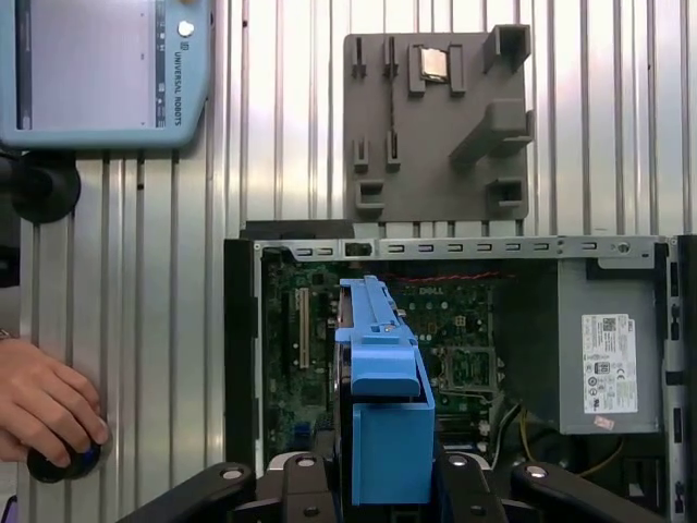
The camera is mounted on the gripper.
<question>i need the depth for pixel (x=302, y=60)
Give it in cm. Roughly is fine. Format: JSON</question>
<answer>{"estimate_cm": 50}</answer>
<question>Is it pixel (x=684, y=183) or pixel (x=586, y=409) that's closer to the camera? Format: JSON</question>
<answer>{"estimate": "pixel (x=586, y=409)"}</answer>
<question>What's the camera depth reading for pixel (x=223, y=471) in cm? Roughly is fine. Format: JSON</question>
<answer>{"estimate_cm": 11}</answer>
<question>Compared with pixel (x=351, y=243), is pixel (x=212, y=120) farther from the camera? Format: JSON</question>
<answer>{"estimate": true}</answer>
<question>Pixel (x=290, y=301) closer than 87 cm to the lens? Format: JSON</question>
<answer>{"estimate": true}</answer>
